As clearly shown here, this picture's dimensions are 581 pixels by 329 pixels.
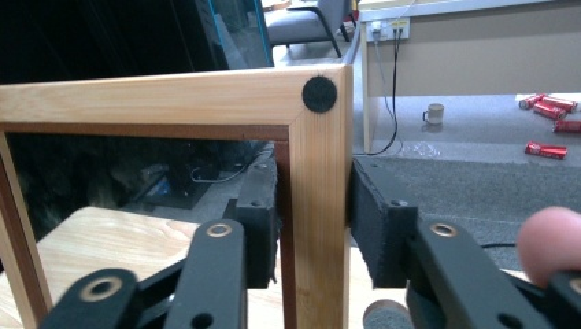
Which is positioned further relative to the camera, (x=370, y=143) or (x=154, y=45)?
(x=370, y=143)

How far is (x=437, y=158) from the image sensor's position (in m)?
1.509

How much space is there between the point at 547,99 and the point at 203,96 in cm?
223.7

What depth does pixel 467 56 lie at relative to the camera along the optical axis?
1214 millimetres

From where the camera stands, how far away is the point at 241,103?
0.092 meters

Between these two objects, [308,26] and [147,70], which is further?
[308,26]

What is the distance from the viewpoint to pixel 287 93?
0.086 metres

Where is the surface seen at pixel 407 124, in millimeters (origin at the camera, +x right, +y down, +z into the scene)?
(714, -244, 1803)

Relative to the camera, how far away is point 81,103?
123 mm

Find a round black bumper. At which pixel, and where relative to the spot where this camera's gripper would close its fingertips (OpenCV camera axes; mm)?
(318, 95), offset (-1, -26, -29)

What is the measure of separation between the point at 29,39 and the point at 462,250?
55.47 inches

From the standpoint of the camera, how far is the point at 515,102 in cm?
179.2

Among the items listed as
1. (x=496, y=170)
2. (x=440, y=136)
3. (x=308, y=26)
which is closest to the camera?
(x=496, y=170)

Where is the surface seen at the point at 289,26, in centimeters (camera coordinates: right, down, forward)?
(-0.1, -124.6, 269.1)

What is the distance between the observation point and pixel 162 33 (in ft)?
3.768

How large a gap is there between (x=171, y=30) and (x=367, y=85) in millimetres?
880

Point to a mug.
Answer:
(433, 114)

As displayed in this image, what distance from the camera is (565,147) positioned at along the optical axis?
1371mm

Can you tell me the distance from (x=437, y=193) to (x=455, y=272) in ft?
4.622
